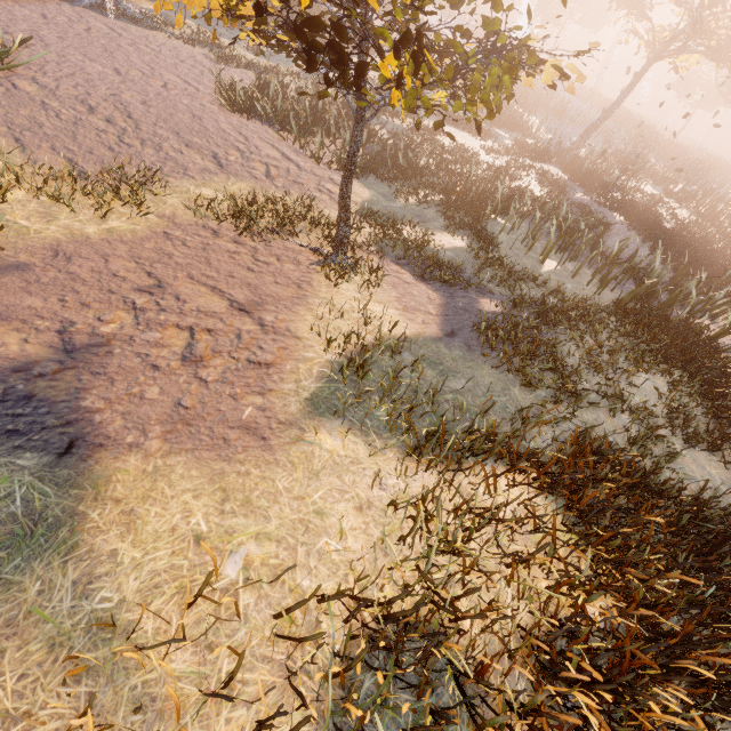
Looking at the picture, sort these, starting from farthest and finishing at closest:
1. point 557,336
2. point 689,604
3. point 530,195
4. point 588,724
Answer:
point 530,195
point 557,336
point 689,604
point 588,724

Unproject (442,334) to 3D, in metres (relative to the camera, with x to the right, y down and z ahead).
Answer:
(1.30, -0.53, 6.18)

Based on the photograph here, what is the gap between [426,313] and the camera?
6.64 m

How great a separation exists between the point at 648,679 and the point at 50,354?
19.3ft

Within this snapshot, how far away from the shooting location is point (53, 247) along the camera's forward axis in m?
5.34

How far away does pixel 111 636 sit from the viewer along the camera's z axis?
2166 mm

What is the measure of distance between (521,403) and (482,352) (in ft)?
3.73

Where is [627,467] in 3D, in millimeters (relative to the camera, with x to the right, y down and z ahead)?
(3706, 1445, 5168)

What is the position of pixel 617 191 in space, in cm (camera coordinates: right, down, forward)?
(1419, -981, 2059)

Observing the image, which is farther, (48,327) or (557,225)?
(557,225)

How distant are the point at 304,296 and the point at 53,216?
4327 millimetres

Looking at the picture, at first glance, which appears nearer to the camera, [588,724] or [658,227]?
[588,724]

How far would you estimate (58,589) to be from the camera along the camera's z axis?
2275 mm

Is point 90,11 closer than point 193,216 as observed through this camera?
No

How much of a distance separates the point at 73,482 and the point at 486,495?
3.63 meters

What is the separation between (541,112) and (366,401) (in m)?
34.4

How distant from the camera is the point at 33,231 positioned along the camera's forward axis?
554cm

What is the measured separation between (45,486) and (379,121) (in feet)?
60.2

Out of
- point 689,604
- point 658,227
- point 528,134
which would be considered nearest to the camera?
point 689,604

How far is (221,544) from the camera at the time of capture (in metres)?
2.72

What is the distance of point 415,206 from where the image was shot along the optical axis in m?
10.6

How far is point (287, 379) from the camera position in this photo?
14.2ft

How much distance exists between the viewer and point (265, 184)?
8.45 m
